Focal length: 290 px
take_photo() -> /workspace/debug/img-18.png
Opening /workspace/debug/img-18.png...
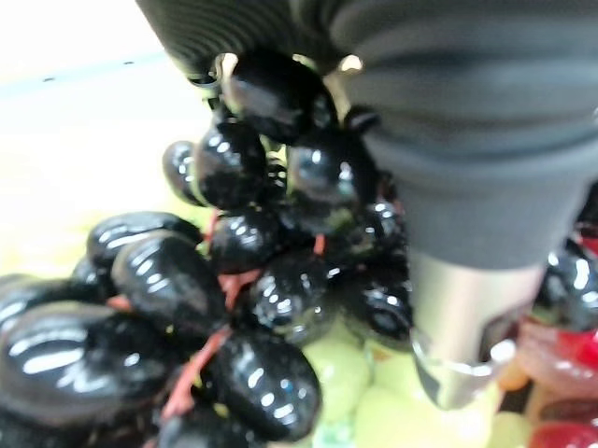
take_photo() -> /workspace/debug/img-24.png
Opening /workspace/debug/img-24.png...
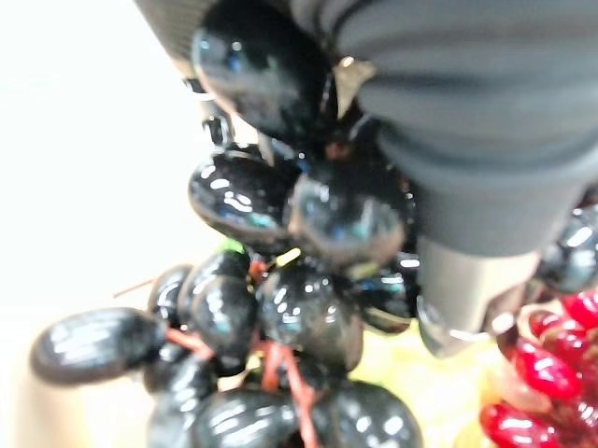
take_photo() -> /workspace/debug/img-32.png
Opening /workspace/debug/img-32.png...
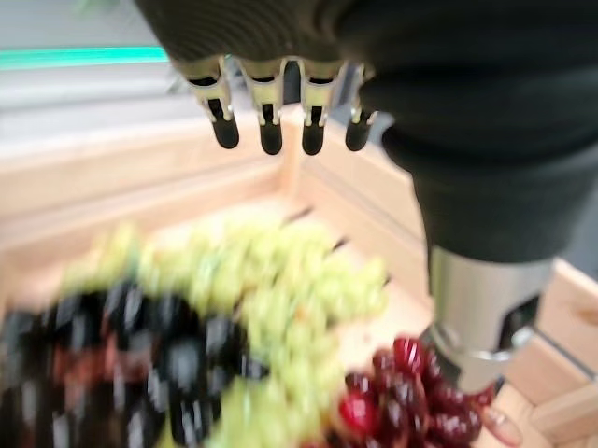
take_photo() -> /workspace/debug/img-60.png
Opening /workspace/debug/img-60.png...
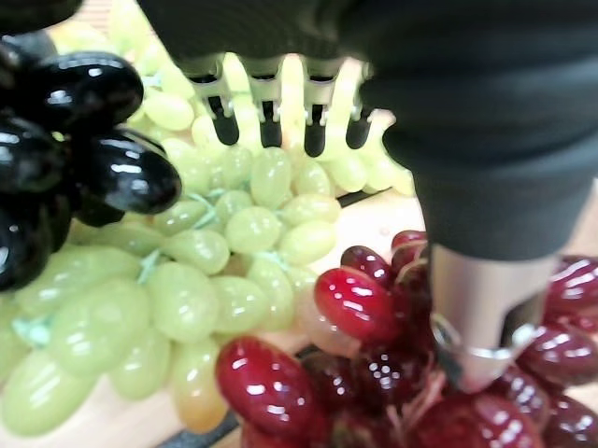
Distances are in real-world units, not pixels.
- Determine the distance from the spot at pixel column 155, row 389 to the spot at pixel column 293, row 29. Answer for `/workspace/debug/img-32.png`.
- The spot at pixel column 155, row 389 and the spot at pixel column 293, row 29 sit about 196 millimetres from each other.
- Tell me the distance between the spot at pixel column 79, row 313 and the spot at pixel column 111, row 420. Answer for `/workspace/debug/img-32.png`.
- The segment joining the spot at pixel column 79, row 313 and the spot at pixel column 111, row 420 has a length of 78 millimetres.
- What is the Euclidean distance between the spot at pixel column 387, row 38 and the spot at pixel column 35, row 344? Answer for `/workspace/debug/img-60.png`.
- A string stretched from the spot at pixel column 387, row 38 to the spot at pixel column 35, row 344 would measure 124 millimetres.
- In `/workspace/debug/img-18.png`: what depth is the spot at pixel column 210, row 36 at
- The depth of the spot at pixel column 210, row 36 is 70 millimetres.
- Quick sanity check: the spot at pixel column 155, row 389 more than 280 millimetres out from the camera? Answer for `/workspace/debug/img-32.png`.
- No.
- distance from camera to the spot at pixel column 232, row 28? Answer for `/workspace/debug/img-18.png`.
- As far as I can tell, the spot at pixel column 232, row 28 is 65 millimetres from the camera.
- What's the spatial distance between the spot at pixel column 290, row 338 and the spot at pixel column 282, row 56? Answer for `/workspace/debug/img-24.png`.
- The vector from the spot at pixel column 290, row 338 to the spot at pixel column 282, row 56 has a length of 66 millimetres.
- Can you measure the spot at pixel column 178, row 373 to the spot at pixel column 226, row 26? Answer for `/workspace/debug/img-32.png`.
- Measured point to point, the spot at pixel column 178, row 373 and the spot at pixel column 226, row 26 are 187 millimetres apart.
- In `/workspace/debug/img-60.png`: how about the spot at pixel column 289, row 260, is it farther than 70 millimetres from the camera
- Yes.
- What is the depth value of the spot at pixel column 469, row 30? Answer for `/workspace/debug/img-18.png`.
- In camera coordinates, the spot at pixel column 469, row 30 has a depth of 36 millimetres.
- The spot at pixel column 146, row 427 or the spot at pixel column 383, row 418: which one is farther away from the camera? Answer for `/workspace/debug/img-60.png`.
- Of the spot at pixel column 146, row 427 and the spot at pixel column 383, row 418, the camera is farther from the spot at pixel column 146, row 427.
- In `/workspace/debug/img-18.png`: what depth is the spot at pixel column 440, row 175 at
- The distance between the camera and the spot at pixel column 440, row 175 comes out to 48 millimetres.
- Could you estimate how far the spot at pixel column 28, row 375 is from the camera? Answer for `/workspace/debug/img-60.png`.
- The image puts the spot at pixel column 28, row 375 at a depth of 88 millimetres.
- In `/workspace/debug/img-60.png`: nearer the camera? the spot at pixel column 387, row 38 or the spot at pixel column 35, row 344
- Of the spot at pixel column 387, row 38 and the spot at pixel column 35, row 344, the shallower in depth is the spot at pixel column 387, row 38.
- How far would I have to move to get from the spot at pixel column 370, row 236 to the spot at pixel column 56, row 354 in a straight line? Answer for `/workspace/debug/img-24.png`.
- Going straight from the spot at pixel column 370, row 236 to the spot at pixel column 56, row 354 covers 82 millimetres.
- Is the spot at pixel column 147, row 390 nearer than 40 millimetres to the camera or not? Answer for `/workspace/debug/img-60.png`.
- No.
